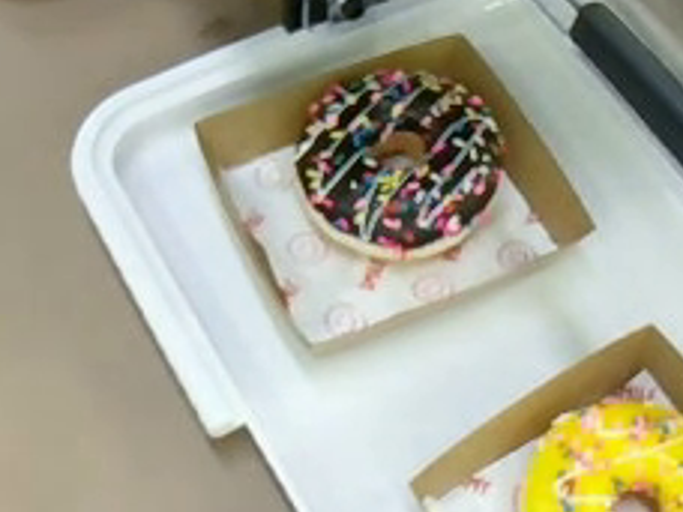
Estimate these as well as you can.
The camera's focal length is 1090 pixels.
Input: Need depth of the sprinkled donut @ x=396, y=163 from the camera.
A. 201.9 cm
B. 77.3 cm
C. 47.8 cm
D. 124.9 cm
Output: C.
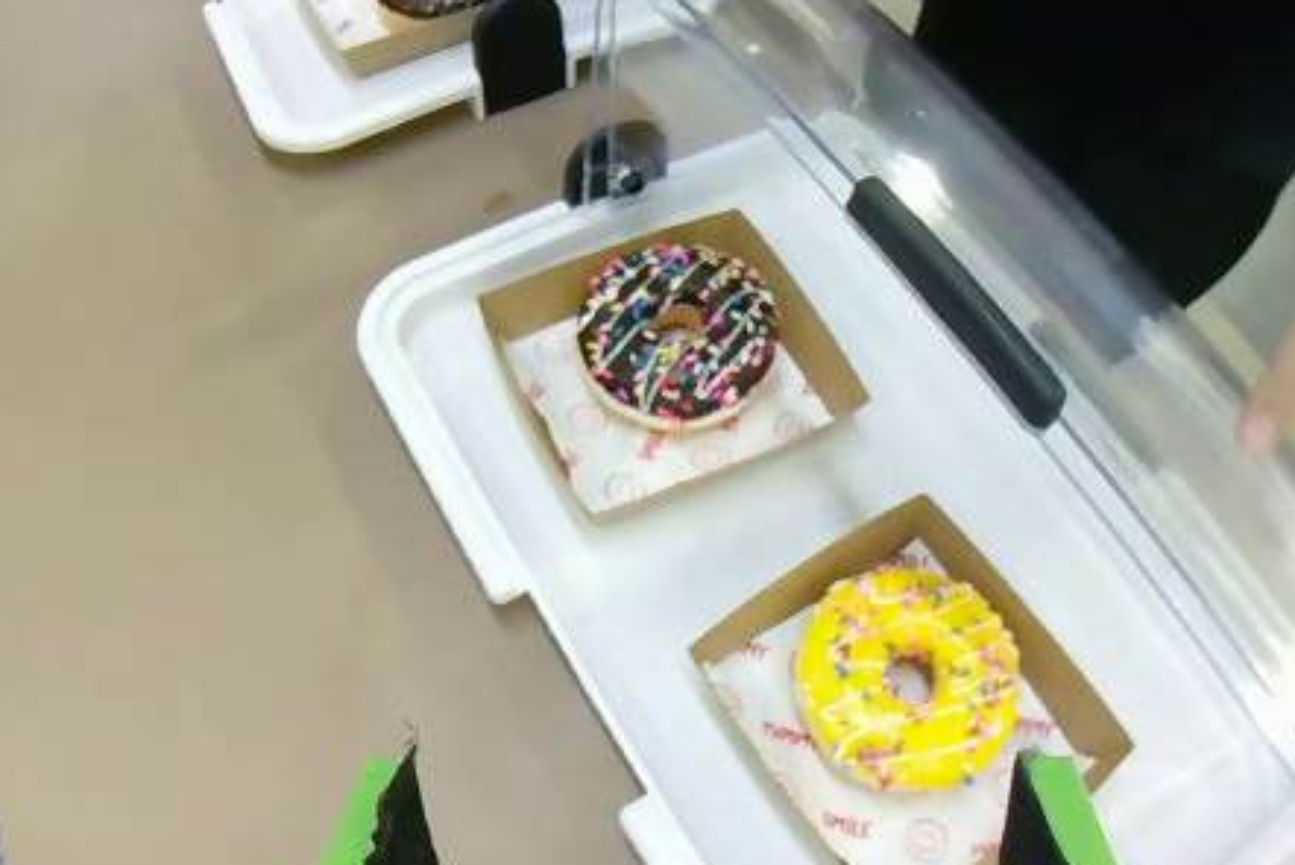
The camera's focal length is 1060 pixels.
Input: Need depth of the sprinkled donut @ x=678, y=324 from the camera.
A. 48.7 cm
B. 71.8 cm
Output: A.
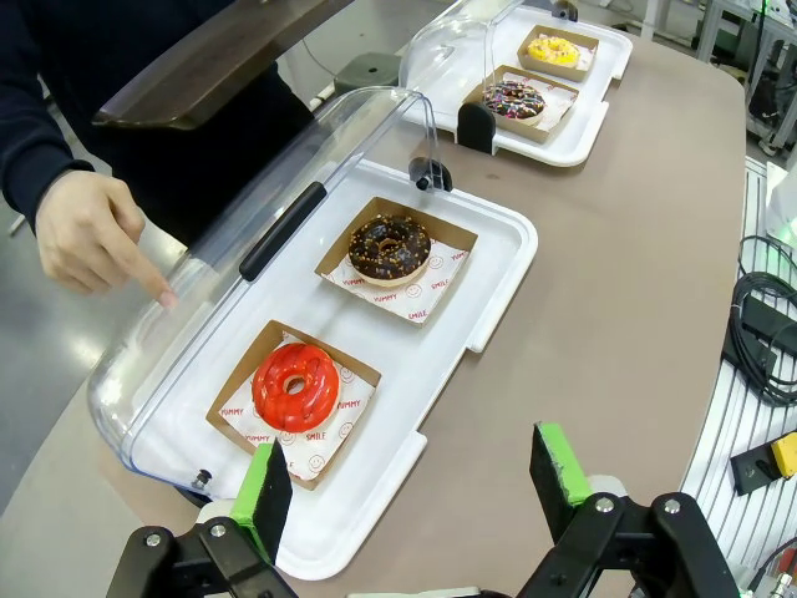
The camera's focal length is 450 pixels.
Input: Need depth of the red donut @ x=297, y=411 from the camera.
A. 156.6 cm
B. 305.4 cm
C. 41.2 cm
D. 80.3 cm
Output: C.
